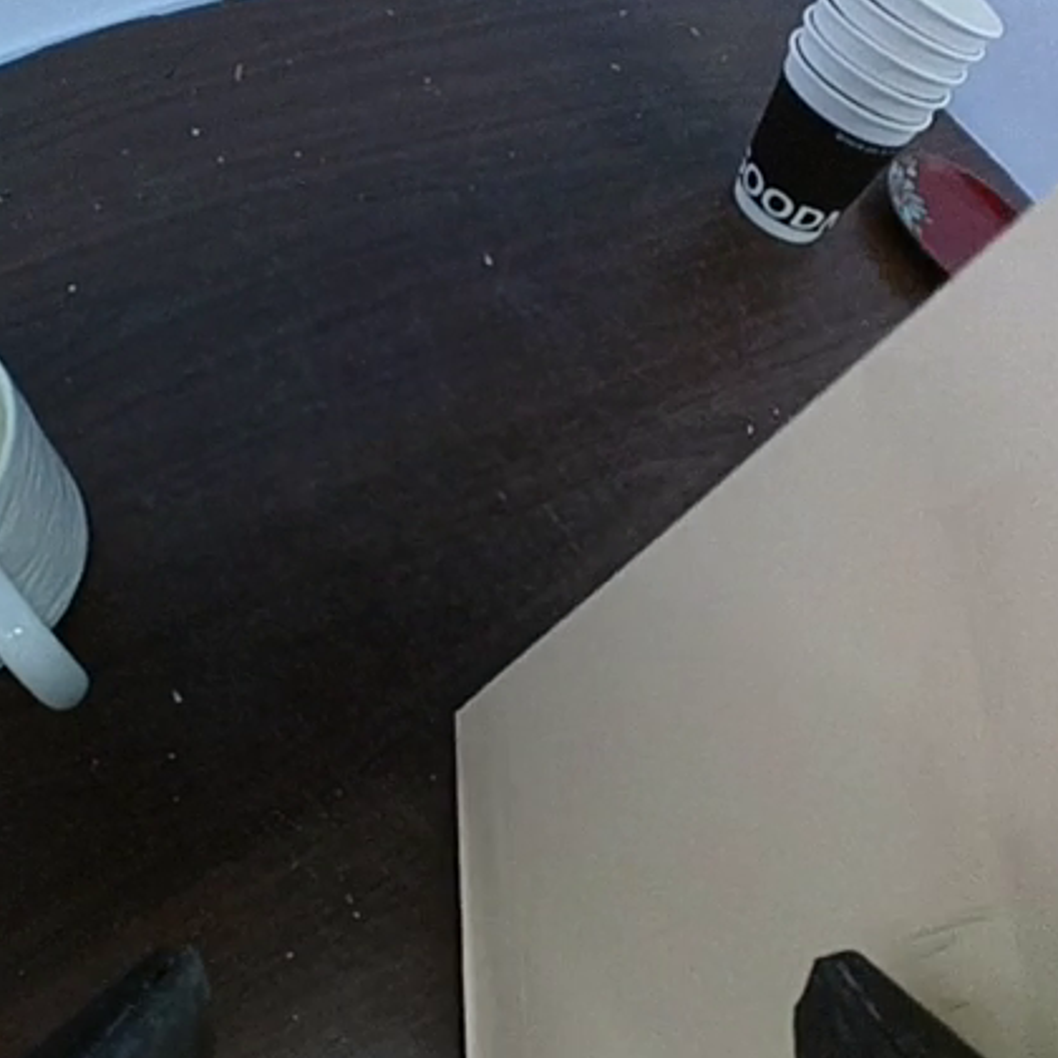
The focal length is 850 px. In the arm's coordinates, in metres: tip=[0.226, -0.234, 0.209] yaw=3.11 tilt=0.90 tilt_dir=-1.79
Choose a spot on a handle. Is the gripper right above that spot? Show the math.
Handle: at (26, 643)
Spot straight below the gripper: (378, 968)
Offset right in the picture ≈ -0.114 m
Offset up in the picture ≈ 0.082 m
Picture right, in the arm's axes = (cos(yaw), sin(yaw)) = (cos(3.11), sin(3.11)) = (-1.000, 0.032)
Picture up, in the arm's axes = (-sin(yaw), cos(yaw)) = (-0.032, -1.000)
Move = offset right × picture right + offset up × picture up = -0.114 × (-1.000, 0.032) + 0.082 × (-0.032, -1.000) = (0.111, -0.086) m
Target = tip + move = (0.226, -0.234) + (0.111, -0.086) = (0.337, -0.320) m
Distance to move = √(0.111² + (-0.086)²) = 0.140 m
Lined up (within 0.02 m)? 0.140 ≥ 0.02, so no
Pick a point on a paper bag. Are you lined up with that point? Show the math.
Paper bag: at (1056, 641)
Spot straight below the gripper: (378, 968)
Offset right in the picture ≈ 0.066 m
Offset up in the picture ≈ 0.040 m
Picture right, in the arm's axes = (cos(yaw), sin(yaw)) = (cos(3.11), sin(3.11)) = (-1.000, 0.032)
Picture up, in the arm's axes = (-sin(yaw), cos(yaw)) = (-0.032, -1.000)
Move = offset right × picture right + offset up × picture up = 0.066 × (-1.000, 0.032) + 0.040 × (-0.032, -1.000) = (-0.067, -0.038) m
Target = tip + move = (0.226, -0.234) + (-0.067, -0.038) = (0.159, -0.272) m
Distance to move = √((-0.067)² + (-0.038)²) = 0.077 m
Lined up (within 0.02 m)? 0.077 ≥ 0.02, so no
